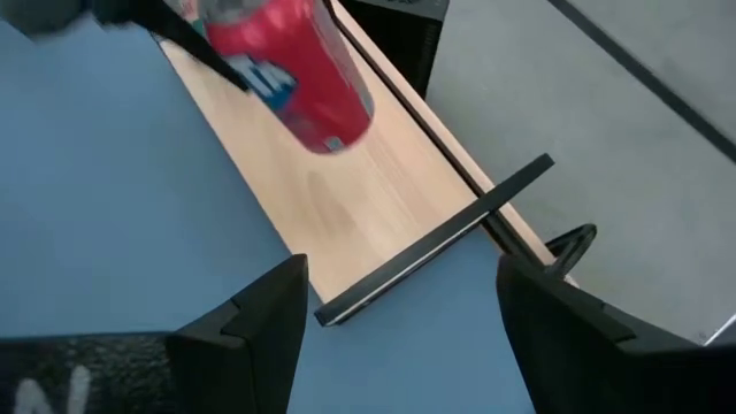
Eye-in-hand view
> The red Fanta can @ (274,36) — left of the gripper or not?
yes
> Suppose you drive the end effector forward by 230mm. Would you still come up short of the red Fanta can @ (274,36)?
no
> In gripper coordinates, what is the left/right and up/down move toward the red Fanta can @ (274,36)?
left 61mm and up 72mm
